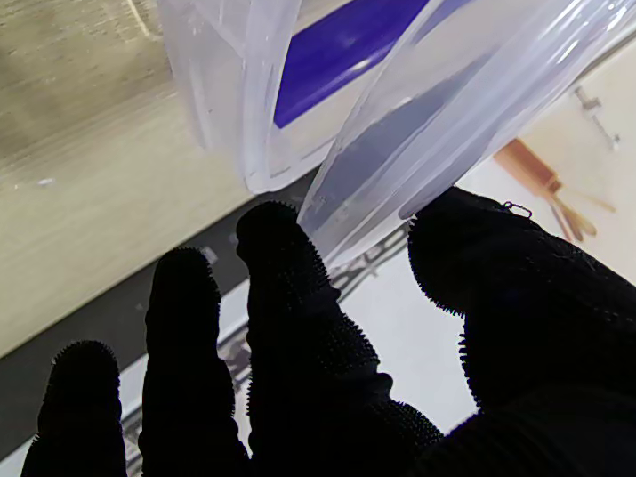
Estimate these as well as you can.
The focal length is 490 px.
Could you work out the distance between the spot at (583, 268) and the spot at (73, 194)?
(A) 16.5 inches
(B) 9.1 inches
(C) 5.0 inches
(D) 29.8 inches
(B)
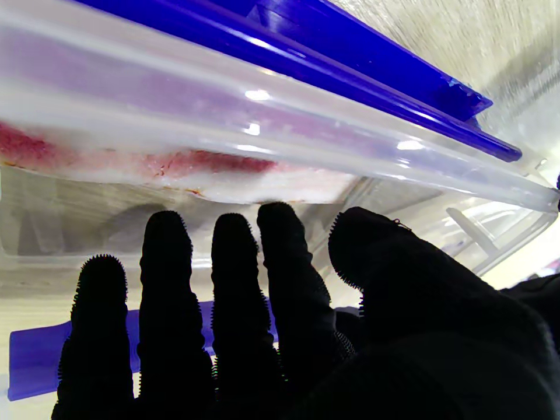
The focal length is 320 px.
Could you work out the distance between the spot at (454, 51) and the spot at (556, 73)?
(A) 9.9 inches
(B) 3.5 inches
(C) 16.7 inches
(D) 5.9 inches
(B)
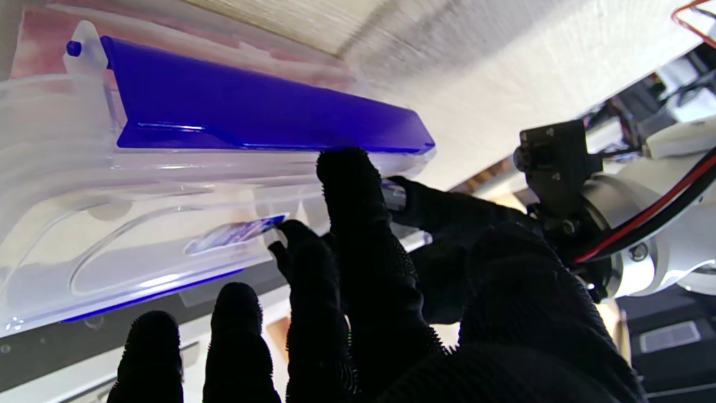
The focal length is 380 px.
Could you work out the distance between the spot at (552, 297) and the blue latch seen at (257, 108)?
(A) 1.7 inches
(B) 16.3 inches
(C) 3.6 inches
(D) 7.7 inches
(C)
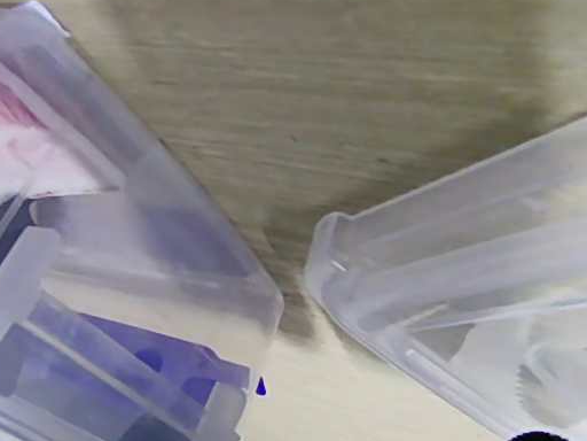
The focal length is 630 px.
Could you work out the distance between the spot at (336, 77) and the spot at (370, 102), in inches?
0.3 inches
